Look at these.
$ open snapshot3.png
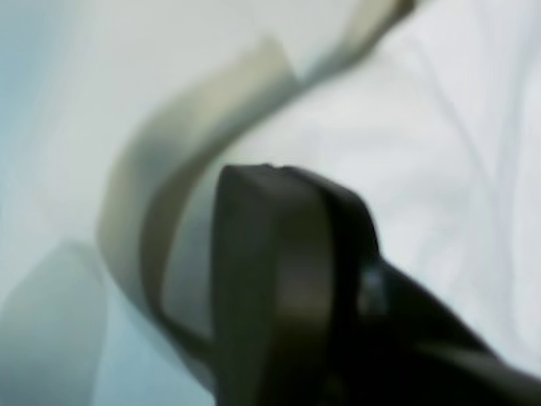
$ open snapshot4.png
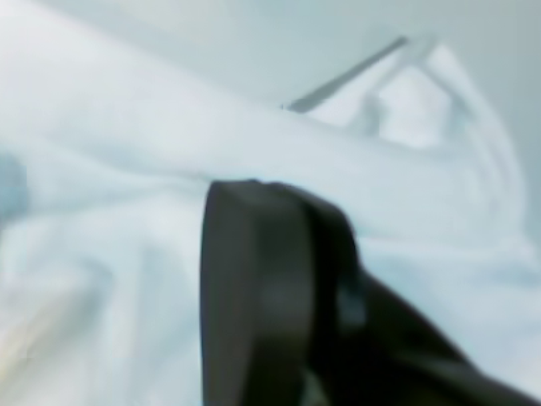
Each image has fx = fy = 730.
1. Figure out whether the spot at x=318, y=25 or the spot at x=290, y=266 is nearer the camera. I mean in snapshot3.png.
the spot at x=290, y=266
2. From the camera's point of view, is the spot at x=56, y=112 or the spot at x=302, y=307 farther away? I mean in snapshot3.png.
the spot at x=56, y=112
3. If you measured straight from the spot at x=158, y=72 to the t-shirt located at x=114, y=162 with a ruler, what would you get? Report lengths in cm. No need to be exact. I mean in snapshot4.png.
approximately 3 centimeters
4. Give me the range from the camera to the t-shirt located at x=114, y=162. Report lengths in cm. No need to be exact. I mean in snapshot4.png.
approximately 19 centimeters
